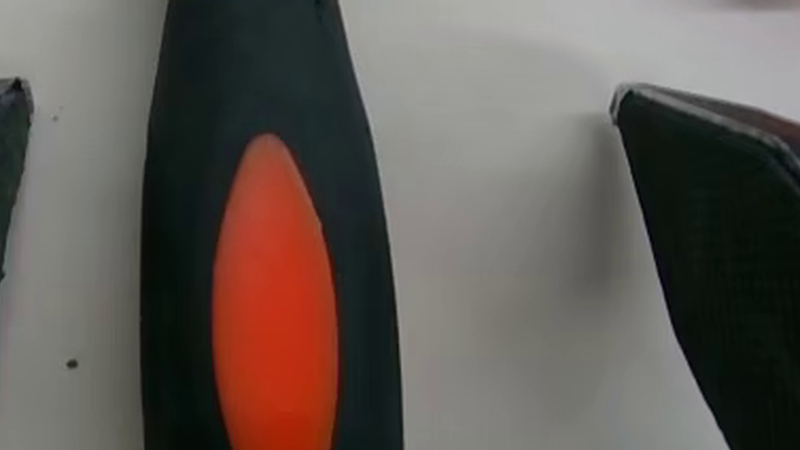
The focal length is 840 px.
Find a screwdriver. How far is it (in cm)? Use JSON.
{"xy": [272, 236], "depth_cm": 8.0}
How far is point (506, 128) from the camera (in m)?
0.105
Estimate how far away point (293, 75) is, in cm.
8.7
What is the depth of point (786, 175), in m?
0.068
